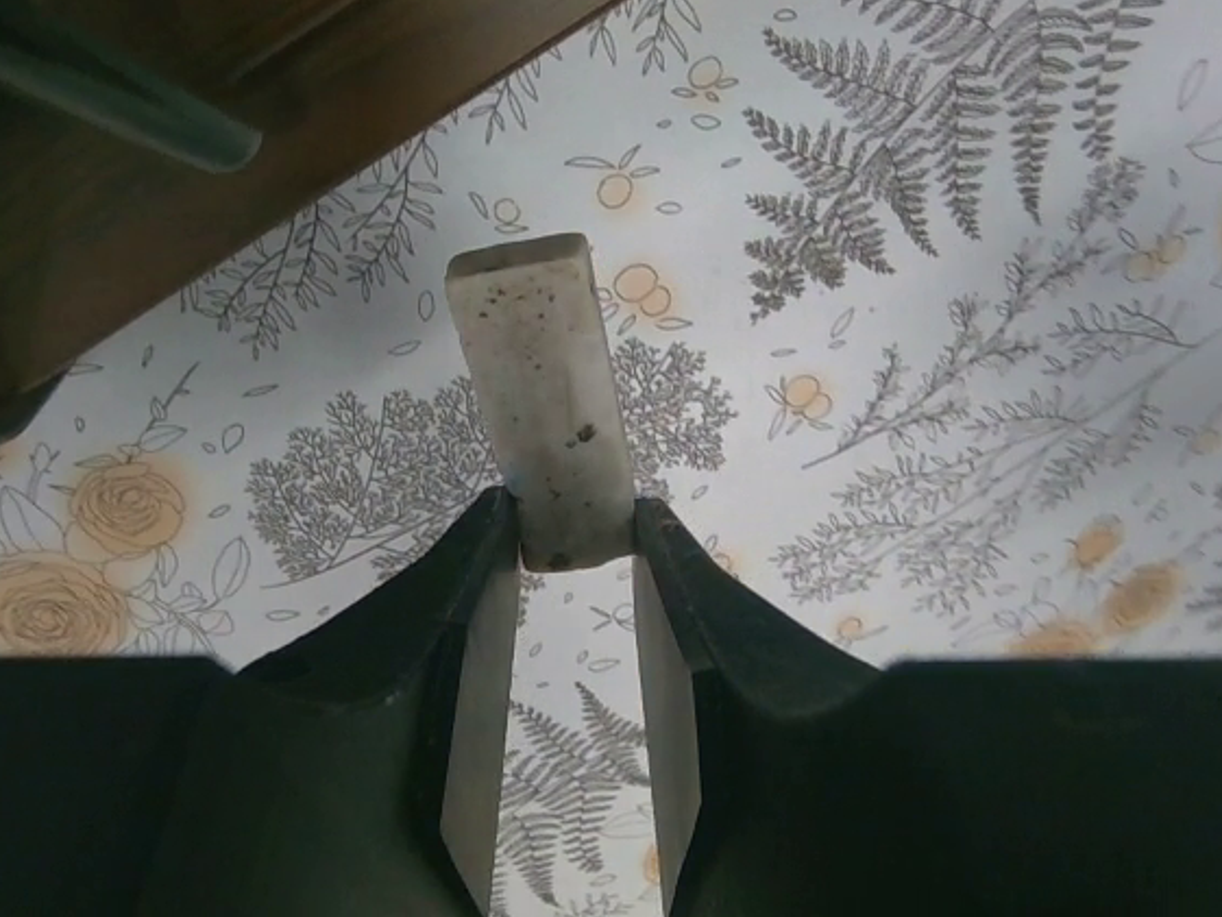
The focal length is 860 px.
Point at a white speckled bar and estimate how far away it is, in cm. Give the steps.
Pixel: (523, 303)
Opposite edges: (483, 418), (616, 392)
Apparent size = √((616 − 483)² + (418 − 392)²) = 136 px
Physical size ≈ 2.1 cm
Depth = focal length × physical size ÷ apparent size = 860 × 2.1 ÷ 136 = 13.3 cm
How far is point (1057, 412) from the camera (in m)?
0.261
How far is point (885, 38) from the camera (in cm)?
20.2
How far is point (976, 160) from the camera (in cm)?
22.0
